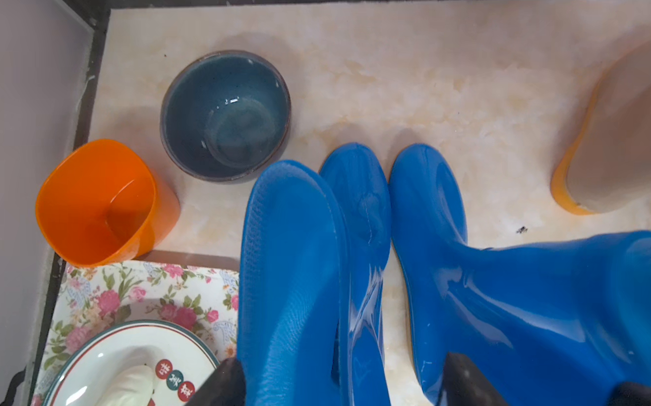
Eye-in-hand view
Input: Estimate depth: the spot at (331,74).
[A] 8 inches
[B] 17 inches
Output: B
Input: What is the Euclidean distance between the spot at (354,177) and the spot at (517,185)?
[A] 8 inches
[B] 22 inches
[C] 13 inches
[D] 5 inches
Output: A
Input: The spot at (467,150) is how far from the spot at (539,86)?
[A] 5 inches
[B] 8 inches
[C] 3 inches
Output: A
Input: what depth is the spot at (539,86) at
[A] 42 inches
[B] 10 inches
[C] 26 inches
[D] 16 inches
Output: D
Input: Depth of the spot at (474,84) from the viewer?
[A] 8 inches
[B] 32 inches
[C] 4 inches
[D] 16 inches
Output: D
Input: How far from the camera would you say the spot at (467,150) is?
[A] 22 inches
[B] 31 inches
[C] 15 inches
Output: C
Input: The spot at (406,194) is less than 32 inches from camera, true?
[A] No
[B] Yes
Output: B
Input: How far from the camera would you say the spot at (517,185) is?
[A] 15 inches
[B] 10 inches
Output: A
